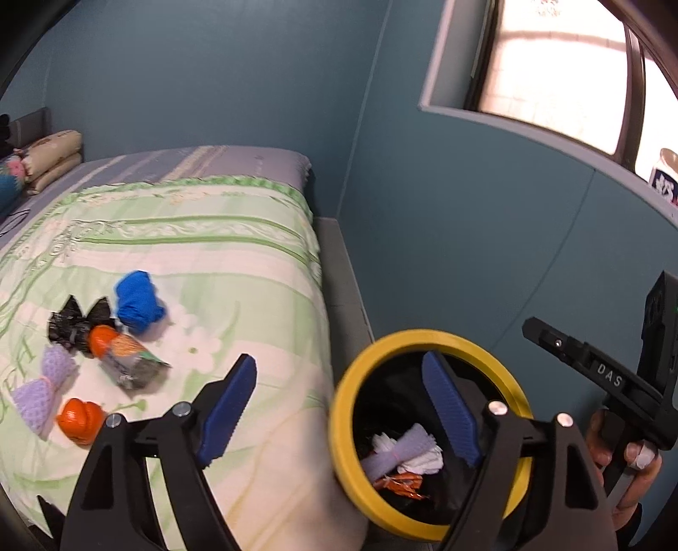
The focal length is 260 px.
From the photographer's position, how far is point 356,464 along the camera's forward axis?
7.55 inches

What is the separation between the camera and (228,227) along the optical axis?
475 millimetres

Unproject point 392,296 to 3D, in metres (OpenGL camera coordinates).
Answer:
(0.187, -0.027, -0.900)

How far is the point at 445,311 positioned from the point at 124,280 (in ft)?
2.17

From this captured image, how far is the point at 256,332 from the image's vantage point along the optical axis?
30.7cm

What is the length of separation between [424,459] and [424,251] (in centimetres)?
53.8

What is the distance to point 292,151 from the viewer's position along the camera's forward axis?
1.41 m

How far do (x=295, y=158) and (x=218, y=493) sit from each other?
56.38 inches

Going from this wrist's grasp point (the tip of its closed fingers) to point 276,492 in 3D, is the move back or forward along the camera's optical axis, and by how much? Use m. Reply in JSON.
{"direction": "forward", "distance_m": 0.049}

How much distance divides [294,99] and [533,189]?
1448 millimetres

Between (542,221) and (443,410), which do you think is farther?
(542,221)

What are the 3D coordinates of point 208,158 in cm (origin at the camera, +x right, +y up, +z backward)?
(-65.6, 65.2, -107.0)

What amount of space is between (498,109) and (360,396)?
0.88 m

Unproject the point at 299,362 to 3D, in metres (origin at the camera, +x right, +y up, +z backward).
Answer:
(-0.048, -0.091, -0.307)

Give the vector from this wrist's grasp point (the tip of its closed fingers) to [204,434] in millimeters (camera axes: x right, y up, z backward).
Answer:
(-41, -10, 67)

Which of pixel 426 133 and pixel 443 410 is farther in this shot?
pixel 426 133

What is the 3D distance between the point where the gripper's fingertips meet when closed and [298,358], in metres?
0.19

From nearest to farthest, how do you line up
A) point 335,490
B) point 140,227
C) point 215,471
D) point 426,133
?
1. point 215,471
2. point 335,490
3. point 140,227
4. point 426,133

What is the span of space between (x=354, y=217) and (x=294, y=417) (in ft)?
4.20

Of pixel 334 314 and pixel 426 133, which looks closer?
pixel 426 133

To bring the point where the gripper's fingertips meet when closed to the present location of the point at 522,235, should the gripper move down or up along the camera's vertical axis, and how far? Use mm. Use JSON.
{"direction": "up", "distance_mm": 129}

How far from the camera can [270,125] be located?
132.8 cm

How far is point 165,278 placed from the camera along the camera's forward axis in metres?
0.36

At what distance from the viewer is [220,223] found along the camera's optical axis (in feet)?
1.59

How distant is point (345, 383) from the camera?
0.26m

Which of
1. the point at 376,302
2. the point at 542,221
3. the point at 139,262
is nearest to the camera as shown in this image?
the point at 542,221

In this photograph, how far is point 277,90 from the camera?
1183 millimetres
